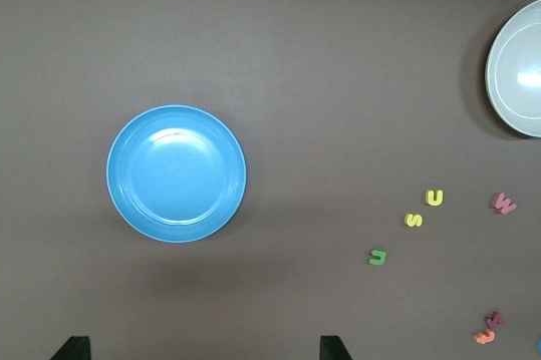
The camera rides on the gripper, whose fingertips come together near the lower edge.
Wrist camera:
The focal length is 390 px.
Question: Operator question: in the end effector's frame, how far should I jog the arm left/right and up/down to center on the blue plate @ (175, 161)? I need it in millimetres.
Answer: 72 millimeters to the left / 78 millimeters up.

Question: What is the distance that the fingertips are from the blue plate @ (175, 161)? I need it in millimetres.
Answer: 428 millimeters.

